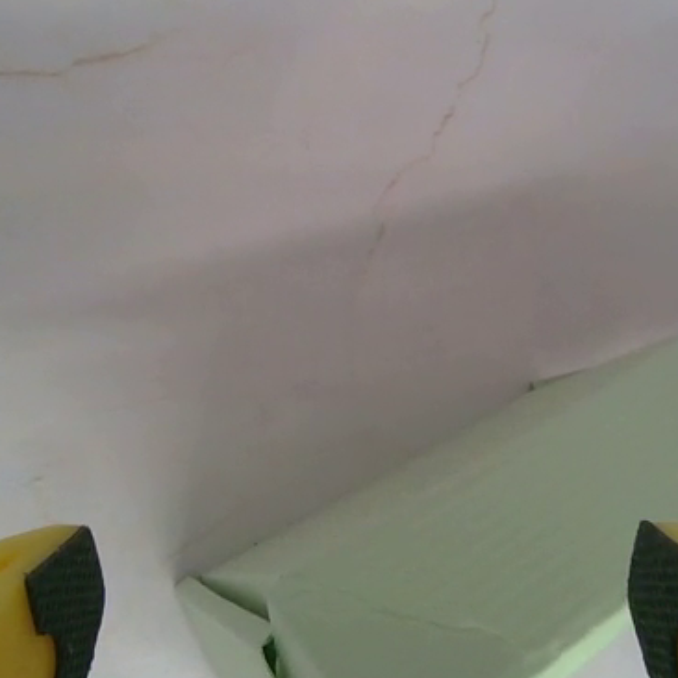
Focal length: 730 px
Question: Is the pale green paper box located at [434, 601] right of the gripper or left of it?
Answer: Right.

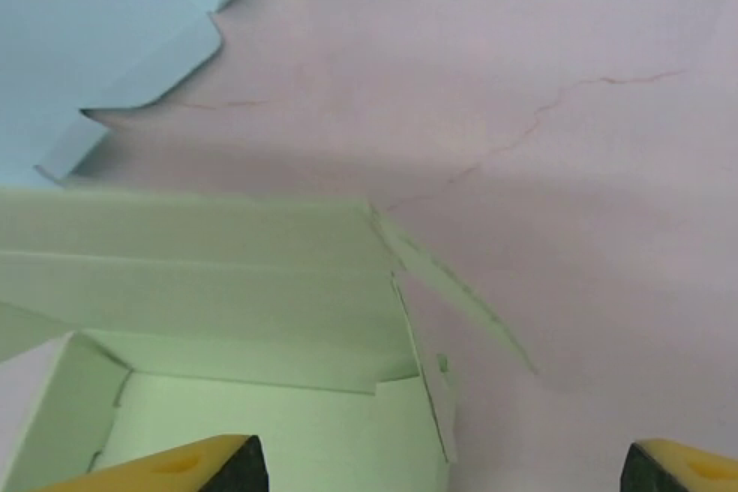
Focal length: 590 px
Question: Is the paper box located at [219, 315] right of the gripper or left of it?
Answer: Left.

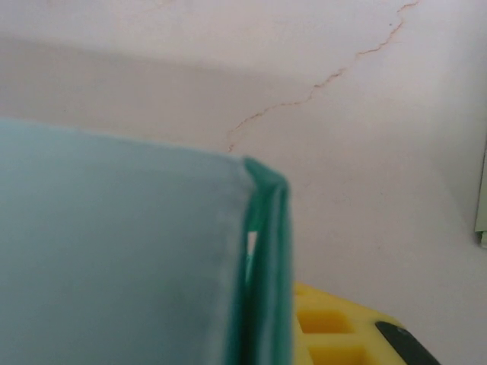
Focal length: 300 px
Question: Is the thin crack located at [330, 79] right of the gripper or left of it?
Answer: Right.

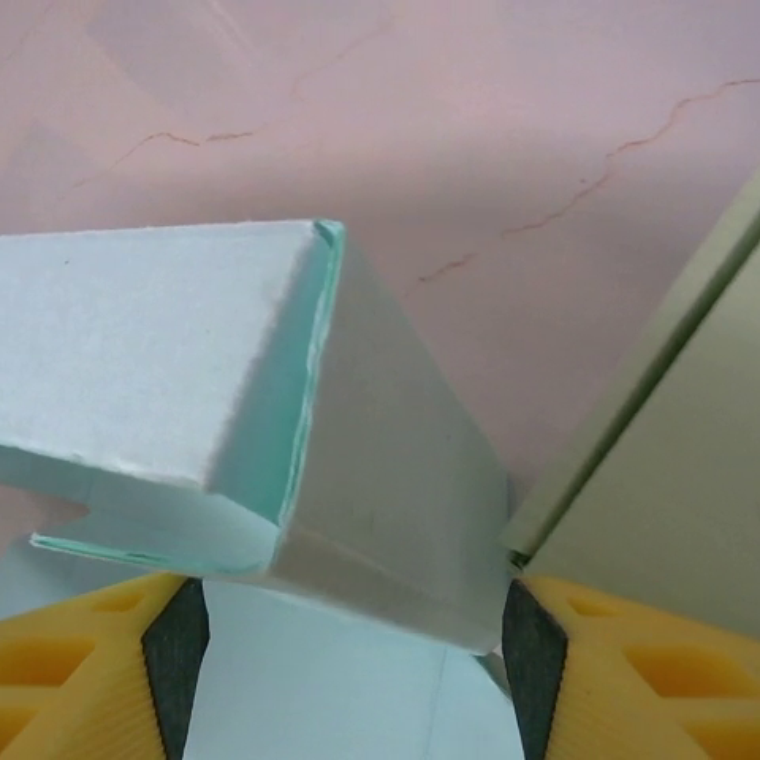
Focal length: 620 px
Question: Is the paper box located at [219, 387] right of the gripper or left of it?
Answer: Left.

